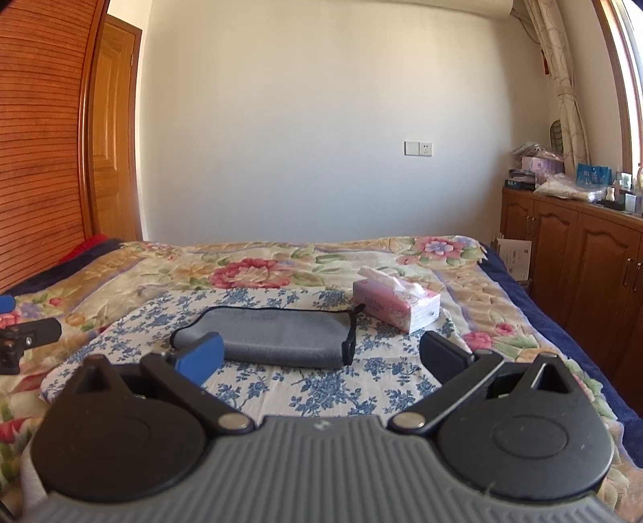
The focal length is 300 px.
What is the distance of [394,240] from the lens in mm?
1090

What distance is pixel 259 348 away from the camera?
1.409 ft

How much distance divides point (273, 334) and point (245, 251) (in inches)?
24.93

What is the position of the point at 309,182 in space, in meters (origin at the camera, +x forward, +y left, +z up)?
(1.780, 0.088, 0.504)

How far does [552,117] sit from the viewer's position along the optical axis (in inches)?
54.35

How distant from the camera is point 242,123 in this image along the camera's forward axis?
1.70 meters

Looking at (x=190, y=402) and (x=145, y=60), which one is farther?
(x=145, y=60)

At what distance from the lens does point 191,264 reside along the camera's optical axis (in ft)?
3.21

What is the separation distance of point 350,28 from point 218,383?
6.484 feet

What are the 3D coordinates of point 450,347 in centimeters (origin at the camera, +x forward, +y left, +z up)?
(10.2, -4.8, -3.1)

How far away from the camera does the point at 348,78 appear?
155.2 centimetres

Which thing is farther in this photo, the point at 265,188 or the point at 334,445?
the point at 265,188

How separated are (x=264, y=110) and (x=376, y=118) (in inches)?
27.23

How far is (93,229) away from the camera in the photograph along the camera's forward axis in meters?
0.94

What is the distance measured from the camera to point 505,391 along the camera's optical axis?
7.5cm

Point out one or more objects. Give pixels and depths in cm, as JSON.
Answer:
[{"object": "tissue box", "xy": [395, 303], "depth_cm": 51.0}]

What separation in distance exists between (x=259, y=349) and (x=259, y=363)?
0.02 m

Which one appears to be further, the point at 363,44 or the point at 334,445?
the point at 363,44
